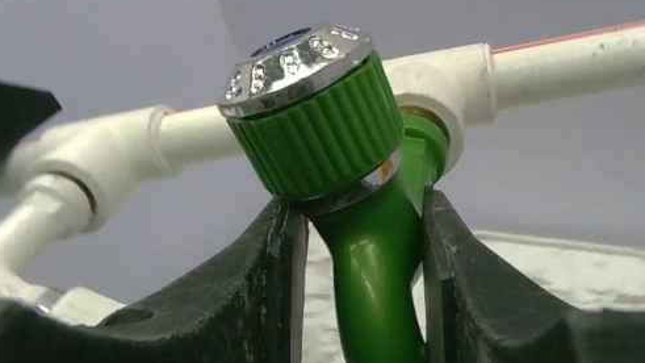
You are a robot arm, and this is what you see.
Of the round silver knob at pixel (296, 62) and the white tee fitting at pixel (457, 83), the fingers are closer to the round silver knob.
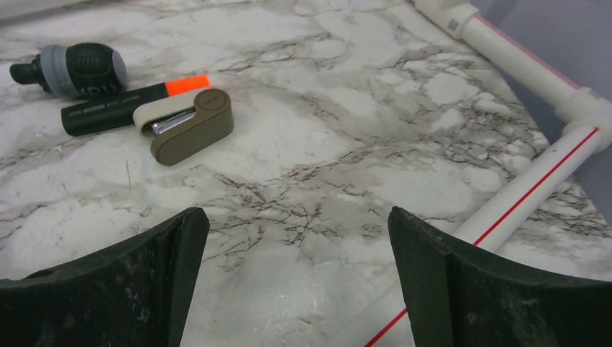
Of the black nozzle at pixel (79, 69) and the marker at pixel (119, 108), the fingers are closer to the marker.
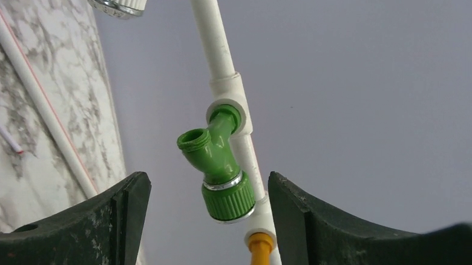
Of the green faucet at pixel (219, 160) and the red-tipped stick at pixel (5, 134), the fingers are closer to the green faucet.
